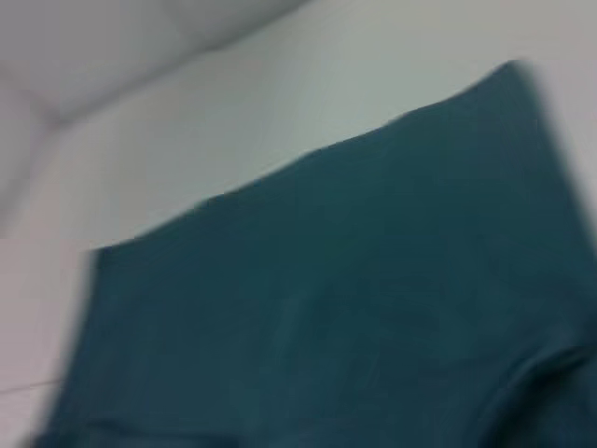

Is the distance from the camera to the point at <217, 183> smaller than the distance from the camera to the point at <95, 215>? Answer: Yes
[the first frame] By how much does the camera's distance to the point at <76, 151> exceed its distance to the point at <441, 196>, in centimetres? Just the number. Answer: 60.8
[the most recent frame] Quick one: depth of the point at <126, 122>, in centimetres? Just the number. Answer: 99.6
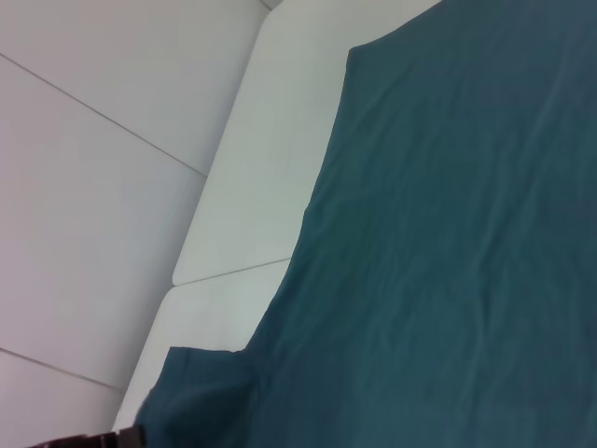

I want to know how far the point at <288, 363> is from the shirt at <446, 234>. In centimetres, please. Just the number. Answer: 19.2
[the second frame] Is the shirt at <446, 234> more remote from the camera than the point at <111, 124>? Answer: No
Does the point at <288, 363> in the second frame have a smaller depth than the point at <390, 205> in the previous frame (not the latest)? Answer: No
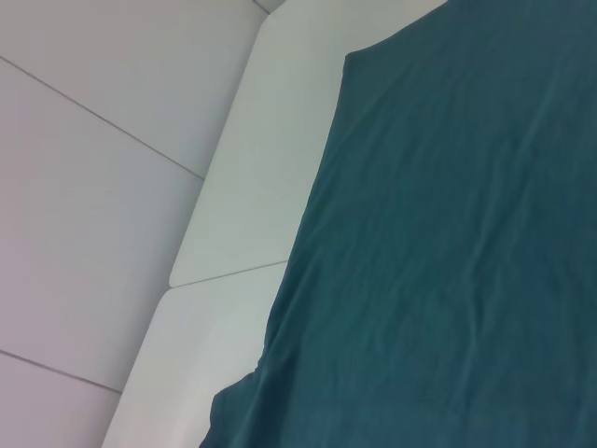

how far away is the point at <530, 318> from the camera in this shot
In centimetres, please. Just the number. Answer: 37.7
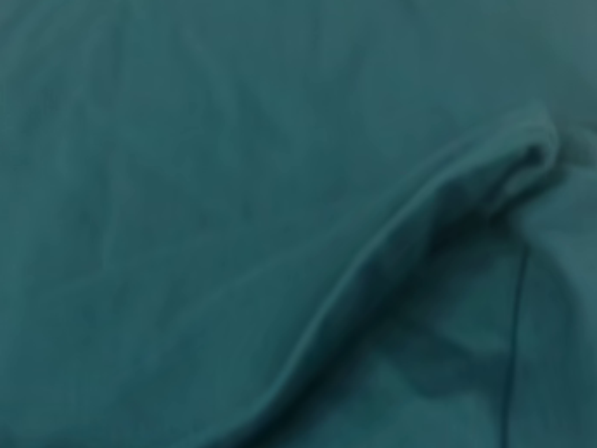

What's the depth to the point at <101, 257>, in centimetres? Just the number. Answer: 31.5
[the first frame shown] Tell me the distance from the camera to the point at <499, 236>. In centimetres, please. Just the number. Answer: 38.3
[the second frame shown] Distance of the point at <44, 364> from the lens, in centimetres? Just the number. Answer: 77.9
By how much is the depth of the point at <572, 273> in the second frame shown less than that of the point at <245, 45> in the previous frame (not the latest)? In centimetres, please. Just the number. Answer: 68.0
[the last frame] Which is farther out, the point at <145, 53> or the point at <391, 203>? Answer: point at <145, 53>
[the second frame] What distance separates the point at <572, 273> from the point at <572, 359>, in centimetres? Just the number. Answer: 5.5
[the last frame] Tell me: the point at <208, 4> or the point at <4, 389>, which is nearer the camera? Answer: point at <4, 389>
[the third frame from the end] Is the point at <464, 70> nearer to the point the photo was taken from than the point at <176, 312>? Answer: Yes
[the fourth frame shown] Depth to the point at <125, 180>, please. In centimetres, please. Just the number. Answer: 33.0
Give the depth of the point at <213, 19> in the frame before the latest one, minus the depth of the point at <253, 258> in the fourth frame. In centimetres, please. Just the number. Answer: 71.1
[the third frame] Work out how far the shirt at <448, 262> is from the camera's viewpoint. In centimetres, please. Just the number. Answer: 45.3
